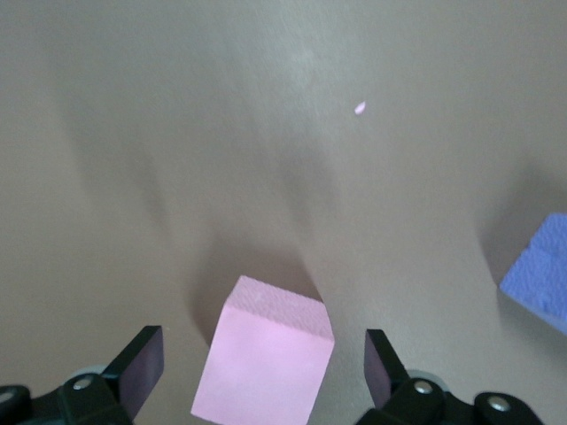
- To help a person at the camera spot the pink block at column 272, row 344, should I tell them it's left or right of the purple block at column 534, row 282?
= left
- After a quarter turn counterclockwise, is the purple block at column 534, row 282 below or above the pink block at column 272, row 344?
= above
